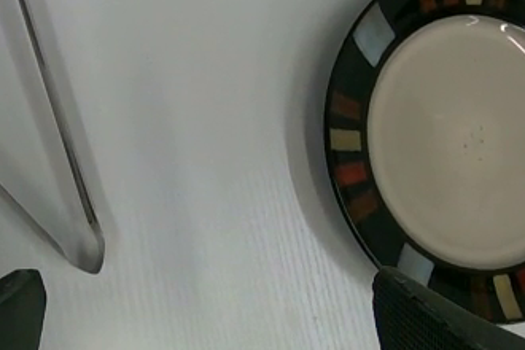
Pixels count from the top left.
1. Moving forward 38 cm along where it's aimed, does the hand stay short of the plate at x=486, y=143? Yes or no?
no
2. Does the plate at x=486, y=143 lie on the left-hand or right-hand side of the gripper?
Confirmed: right.
